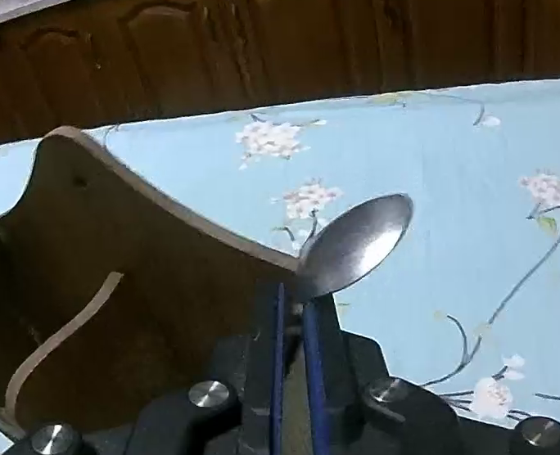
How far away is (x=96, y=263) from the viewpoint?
16.7 cm

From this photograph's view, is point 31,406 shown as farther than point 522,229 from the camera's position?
No

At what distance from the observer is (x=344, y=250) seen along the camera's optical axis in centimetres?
12.4

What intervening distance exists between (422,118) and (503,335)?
22.6 cm

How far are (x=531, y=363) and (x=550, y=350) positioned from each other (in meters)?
0.014

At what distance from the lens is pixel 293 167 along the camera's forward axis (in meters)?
0.411

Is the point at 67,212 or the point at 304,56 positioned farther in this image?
the point at 304,56

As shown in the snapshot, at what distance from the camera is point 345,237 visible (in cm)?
12.7

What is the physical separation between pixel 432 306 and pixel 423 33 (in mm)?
967

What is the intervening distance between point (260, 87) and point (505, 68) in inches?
24.43

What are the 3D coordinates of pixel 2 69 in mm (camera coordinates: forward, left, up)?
(1286, 830, 448)

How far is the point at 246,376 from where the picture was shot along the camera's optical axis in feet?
0.305

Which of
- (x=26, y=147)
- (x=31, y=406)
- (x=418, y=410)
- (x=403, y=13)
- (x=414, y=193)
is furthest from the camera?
(x=403, y=13)

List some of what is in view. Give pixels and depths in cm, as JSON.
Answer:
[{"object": "pale blue floral-covered counter", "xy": [557, 298], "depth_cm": 26.1}, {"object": "silver metal spoon", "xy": [357, 245], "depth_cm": 12.3}]

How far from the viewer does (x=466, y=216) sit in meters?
0.327

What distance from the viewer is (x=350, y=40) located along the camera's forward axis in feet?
3.682

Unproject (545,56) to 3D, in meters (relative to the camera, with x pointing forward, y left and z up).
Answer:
(0.884, -0.545, 0.333)

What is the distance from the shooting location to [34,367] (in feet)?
0.441
